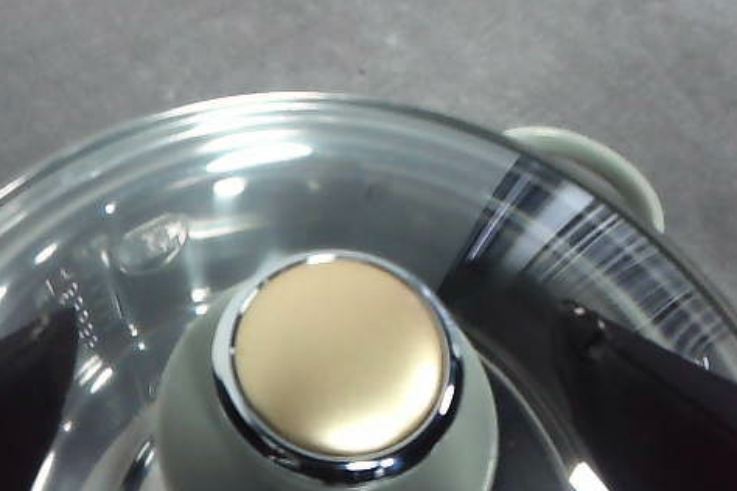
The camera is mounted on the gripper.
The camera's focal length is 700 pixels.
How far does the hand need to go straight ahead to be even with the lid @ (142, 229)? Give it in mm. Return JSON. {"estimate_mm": 98}
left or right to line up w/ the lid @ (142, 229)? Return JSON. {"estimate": "left"}
